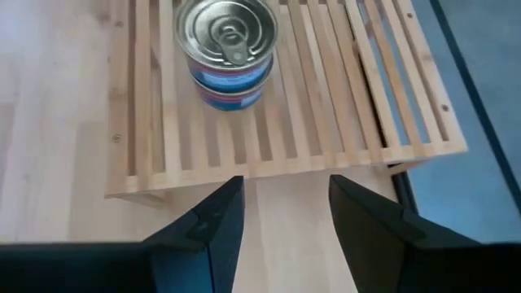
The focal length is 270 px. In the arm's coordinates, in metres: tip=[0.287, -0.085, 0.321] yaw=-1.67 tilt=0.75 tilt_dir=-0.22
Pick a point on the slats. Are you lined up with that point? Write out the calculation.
Slats: at (342, 97)
Where the gripper would land if lowered vertically: (242, 236)
Offset right in the picture: about 0.105 m
Offset up in the picture: about 0.149 m
Picture right, in the arm's axes = (cos(yaw), sin(yaw)) = (cos(-1.67), sin(-1.67)) = (-0.099, -0.995)
Picture up, in the arm's axes = (-sin(yaw), cos(yaw)) = (0.995, -0.099)
Move = offset right * picture right + offset up * picture up = 0.105 * (-0.099, -0.995) + 0.149 * (0.995, -0.099) = (0.138, -0.119) m
Target = tip + move = (0.287, -0.085) + (0.138, -0.119) = (0.425, -0.204) m
Length of the move = sqrt(0.138^2 + (-0.119)^2) = 0.182 m
Lined up (within 0.02 m)? 0.182 >= 0.02, so no
